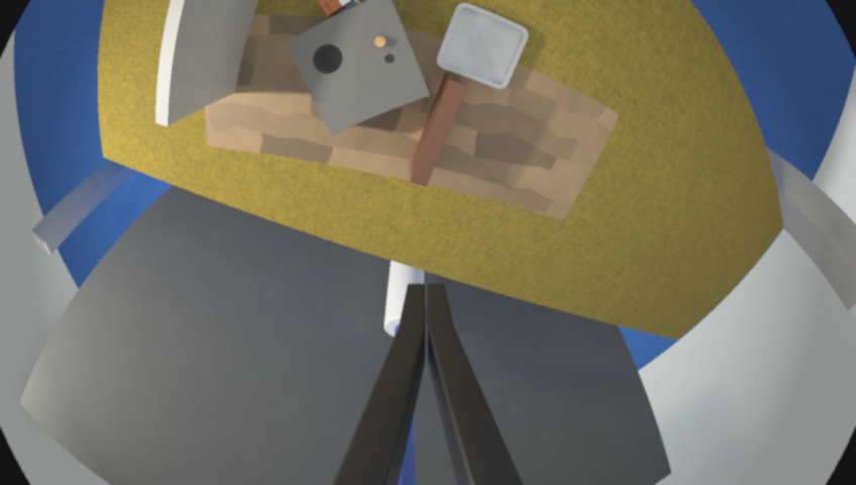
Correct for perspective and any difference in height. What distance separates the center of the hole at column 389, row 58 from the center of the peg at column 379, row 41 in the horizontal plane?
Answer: ~0.02 metres
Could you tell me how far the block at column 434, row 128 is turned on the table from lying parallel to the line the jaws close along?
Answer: ~70 degrees
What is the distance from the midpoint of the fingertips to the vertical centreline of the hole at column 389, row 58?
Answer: ~0.09 metres
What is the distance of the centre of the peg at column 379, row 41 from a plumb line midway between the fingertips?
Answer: ~0.11 metres
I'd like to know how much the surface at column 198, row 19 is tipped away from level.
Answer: ~90 degrees
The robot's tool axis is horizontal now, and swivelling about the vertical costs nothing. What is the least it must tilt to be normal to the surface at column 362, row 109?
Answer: ~90 degrees
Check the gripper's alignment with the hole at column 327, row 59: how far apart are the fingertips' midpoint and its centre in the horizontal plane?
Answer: ~0.14 metres
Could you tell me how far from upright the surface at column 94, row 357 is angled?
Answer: ~0 degrees
